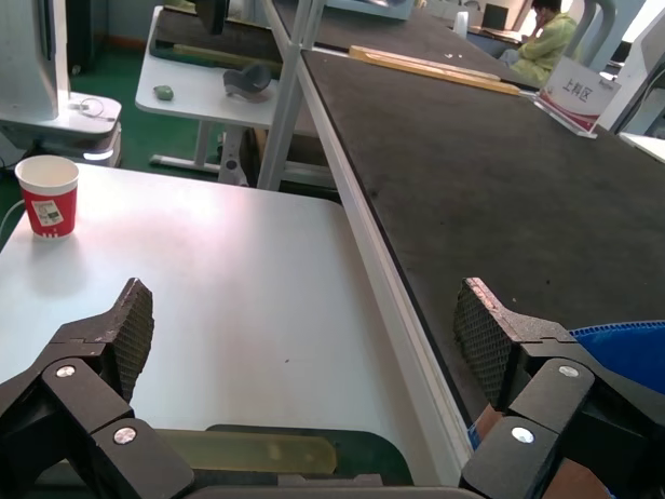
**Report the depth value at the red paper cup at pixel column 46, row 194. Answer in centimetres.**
65.9 cm

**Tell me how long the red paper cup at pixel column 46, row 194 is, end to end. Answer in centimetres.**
12.1 cm

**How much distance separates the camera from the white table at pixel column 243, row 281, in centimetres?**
74.1 cm

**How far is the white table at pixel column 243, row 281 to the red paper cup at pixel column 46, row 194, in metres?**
0.310 m

